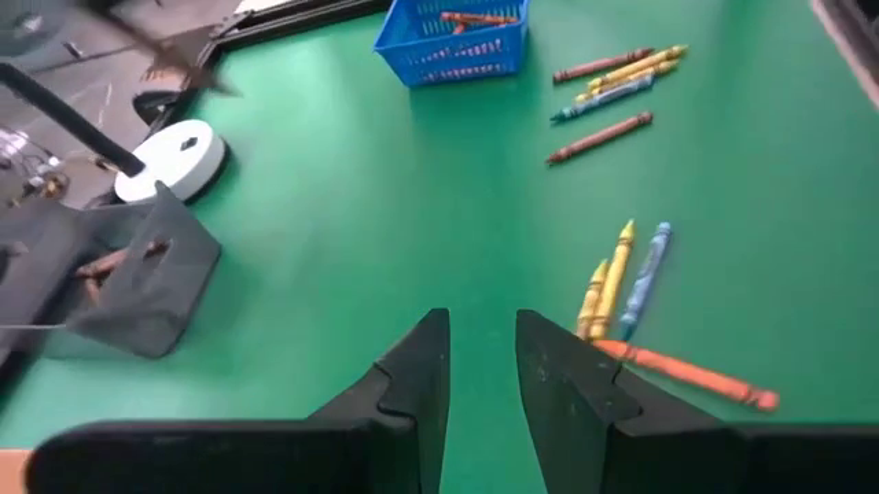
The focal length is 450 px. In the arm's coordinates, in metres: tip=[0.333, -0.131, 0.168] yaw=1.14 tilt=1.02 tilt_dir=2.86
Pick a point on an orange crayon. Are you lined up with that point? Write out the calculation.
Orange crayon: at (687, 373)
Spot straight below the gripper: (539, 472)
Gap right in the picture ≈ 0.086 m
Gap up in the picture ≈ 0.042 m
Picture right, in the arm's axes = (cos(yaw), sin(yaw)) = (cos(1.14), sin(1.14)) = (0.418, 0.909)
Picture up, in the arm's axes = (-sin(yaw), cos(yaw)) = (-0.909, 0.418)
Move = gap right · picture right + gap up · picture up = 0.086 · (0.418, 0.909) + 0.042 · (-0.909, 0.418) = (-0.002, 0.096) m
New position = tip + move = (0.333, -0.131) + (-0.002, 0.096) = (0.331, -0.035) m
Distance to move = √((-0.002)² + 0.096²) = 0.096 m
Lined up (within 0.02 m)? 0.096 ≥ 0.02, so no
